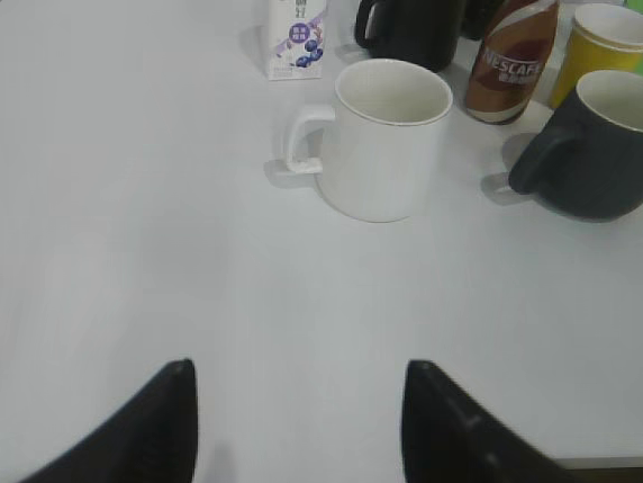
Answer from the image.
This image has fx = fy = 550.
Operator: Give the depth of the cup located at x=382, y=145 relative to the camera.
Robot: 0.365 metres
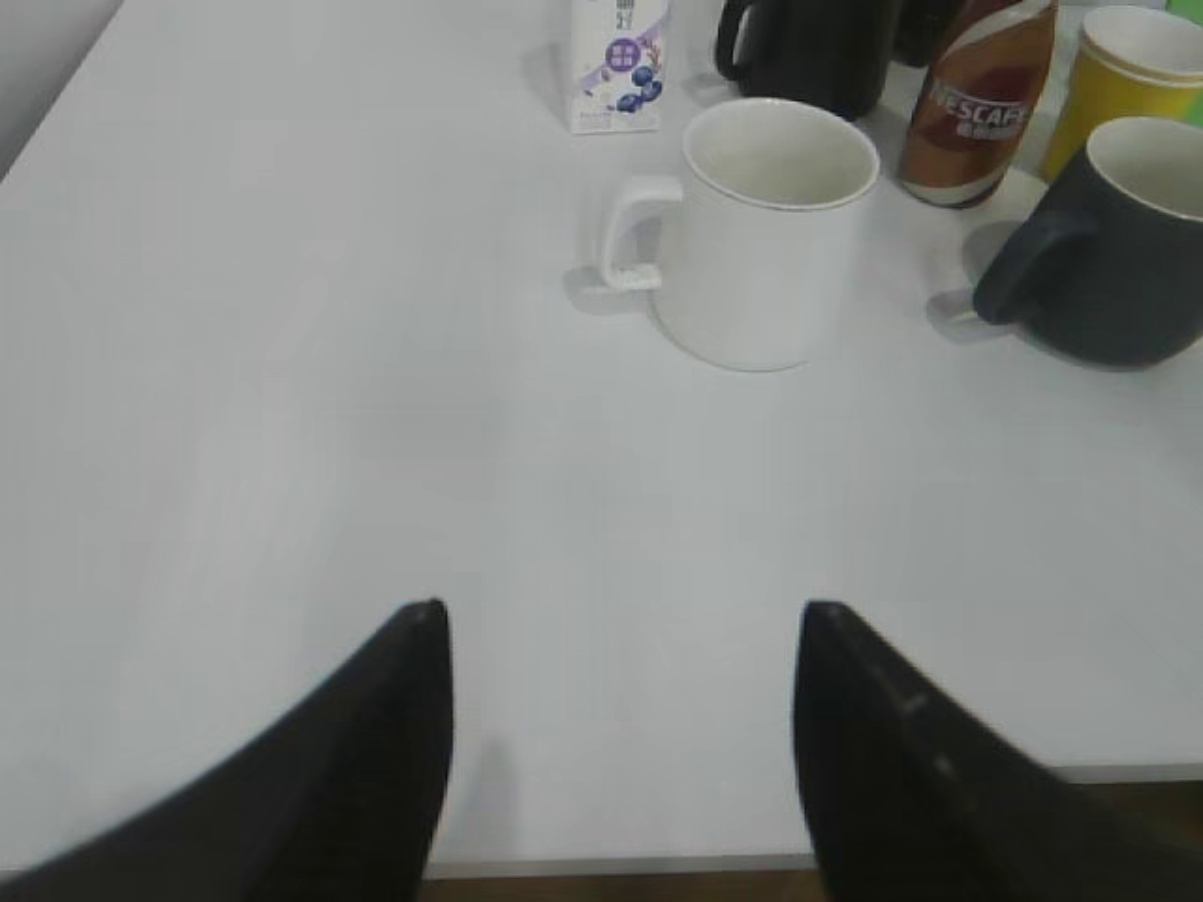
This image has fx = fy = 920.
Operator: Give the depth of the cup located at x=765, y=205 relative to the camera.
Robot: 0.357 metres
